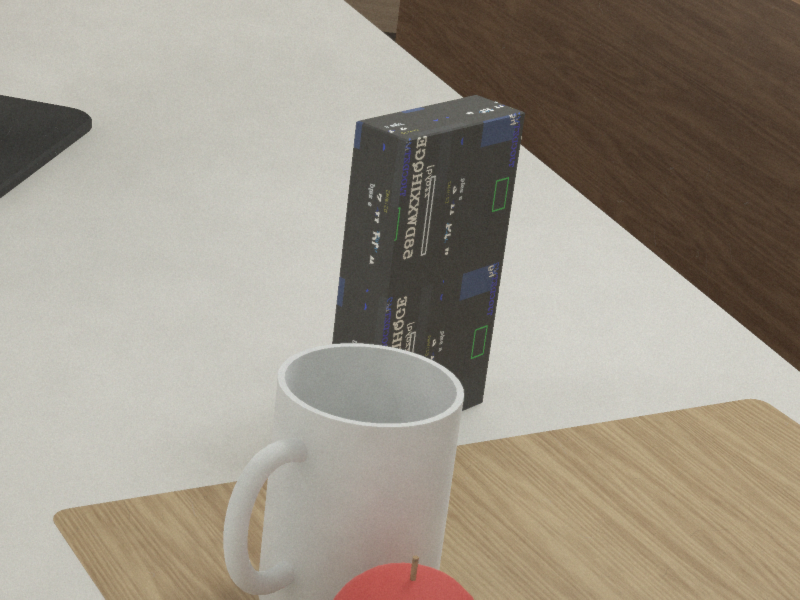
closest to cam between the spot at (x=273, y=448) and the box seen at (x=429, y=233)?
the spot at (x=273, y=448)
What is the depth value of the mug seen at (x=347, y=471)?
about 733 millimeters
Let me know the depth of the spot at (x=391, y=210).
about 880 millimeters
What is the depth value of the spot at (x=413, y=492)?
about 744 millimeters
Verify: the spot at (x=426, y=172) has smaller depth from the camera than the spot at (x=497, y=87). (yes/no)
yes
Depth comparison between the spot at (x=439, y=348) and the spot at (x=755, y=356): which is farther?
the spot at (x=755, y=356)
